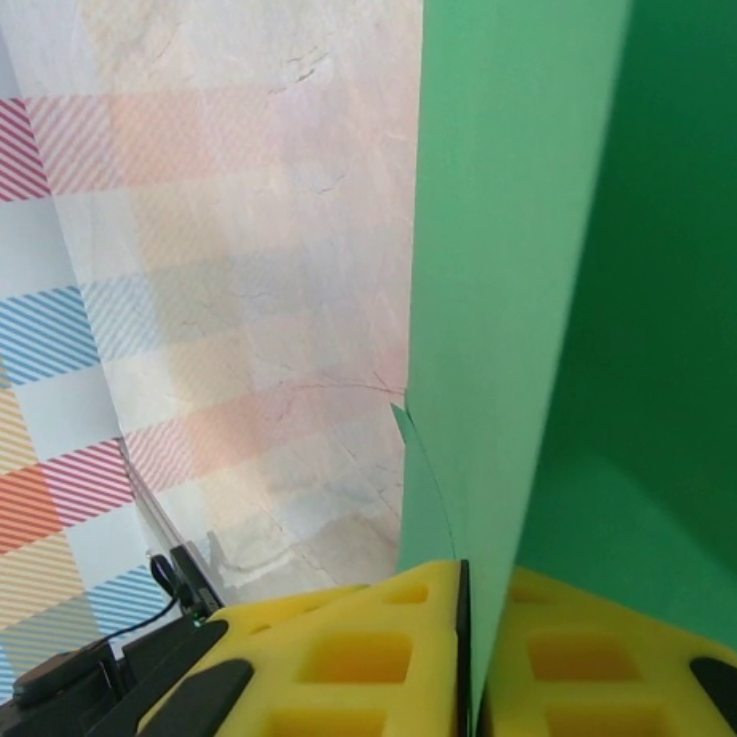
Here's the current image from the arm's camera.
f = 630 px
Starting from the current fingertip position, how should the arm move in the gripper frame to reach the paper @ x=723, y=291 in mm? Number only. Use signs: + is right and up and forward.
[31, 46, 4]
